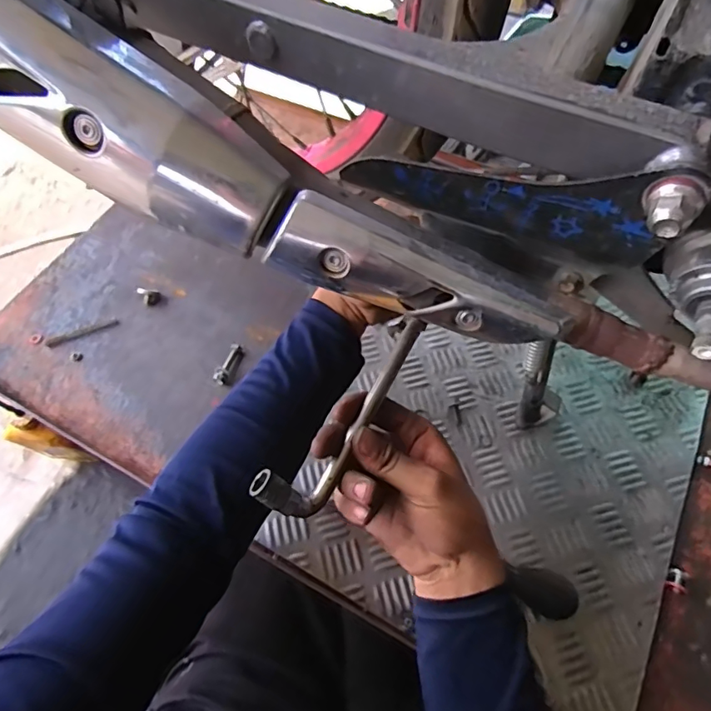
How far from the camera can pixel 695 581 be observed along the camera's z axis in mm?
457

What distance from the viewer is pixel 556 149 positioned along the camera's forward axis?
0.267 metres

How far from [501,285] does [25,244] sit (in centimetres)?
136.1

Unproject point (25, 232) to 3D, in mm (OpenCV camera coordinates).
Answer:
(-856, -318, 1291)

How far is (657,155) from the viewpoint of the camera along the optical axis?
248 mm

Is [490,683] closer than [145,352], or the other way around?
[490,683]

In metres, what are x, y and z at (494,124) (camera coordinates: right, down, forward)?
(0.077, -0.129, 0.278)

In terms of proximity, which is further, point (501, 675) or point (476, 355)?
point (476, 355)

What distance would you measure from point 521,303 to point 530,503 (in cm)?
27.9

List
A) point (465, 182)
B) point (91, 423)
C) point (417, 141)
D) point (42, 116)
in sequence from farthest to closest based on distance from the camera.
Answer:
point (91, 423) → point (417, 141) → point (465, 182) → point (42, 116)

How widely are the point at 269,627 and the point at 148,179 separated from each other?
50.7 cm

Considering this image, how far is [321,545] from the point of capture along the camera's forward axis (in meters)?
0.479

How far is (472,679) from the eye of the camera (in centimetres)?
31.5

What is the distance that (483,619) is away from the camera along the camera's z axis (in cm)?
31.6

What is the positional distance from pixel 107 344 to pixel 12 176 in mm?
1145

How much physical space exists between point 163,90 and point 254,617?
1.740 feet

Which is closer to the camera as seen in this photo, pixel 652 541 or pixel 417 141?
pixel 417 141

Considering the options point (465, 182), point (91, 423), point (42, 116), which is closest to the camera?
point (42, 116)

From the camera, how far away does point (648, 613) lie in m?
0.441

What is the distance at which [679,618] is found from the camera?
0.442m

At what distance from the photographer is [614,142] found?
25.2cm

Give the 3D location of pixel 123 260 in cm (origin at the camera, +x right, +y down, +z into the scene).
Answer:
(-30.5, -12.5, 65.5)

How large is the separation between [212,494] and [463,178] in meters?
0.279
